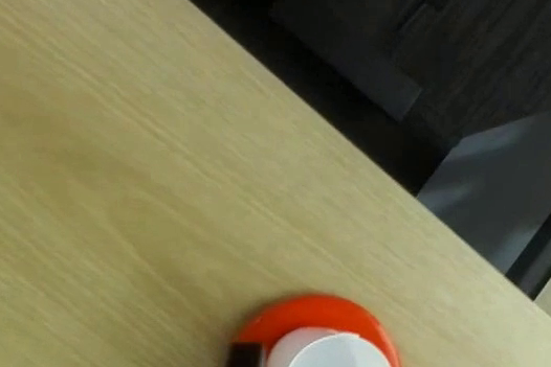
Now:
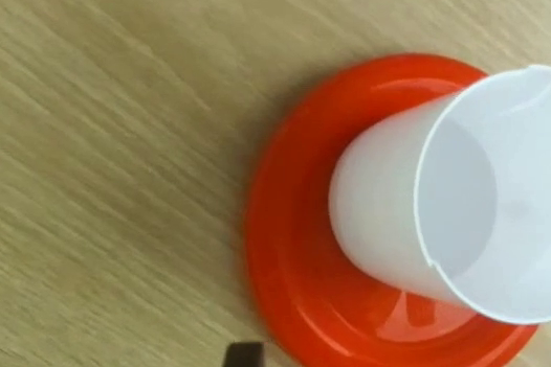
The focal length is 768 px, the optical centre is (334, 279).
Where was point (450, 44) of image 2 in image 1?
[341, 286]
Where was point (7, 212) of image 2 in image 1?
out of view
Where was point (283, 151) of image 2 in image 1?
[241, 343]
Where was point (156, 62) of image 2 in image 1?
[181, 297]
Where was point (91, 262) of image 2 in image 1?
out of view
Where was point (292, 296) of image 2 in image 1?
out of view
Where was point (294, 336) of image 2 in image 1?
out of view
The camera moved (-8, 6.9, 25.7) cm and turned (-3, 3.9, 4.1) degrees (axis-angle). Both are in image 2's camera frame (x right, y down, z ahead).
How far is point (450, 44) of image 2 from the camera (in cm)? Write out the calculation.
Match in image 1: (341, 286)
Lens distortion: small
Without the rotation = (341, 286) rotated by (3, -3.9, -4.1) degrees = (288, 247)
Parallax in y = 247 − 44 = 203 px
Pixels from centre = 247 − 279 = -32 px
Depth = (focal length × move down − pixels from centre × move ahead) ÷ parallax = (768 × 6.9 − (-32) × 25.7) ÷ 203 = (5299.2 − (-822.4)) ÷ 203 = 6121.6 ÷ 203 = 30.2 cm
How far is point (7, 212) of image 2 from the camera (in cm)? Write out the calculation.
Match in image 1: out of view, so can't triangulate
Depth by eye ≈ 25.3 cm
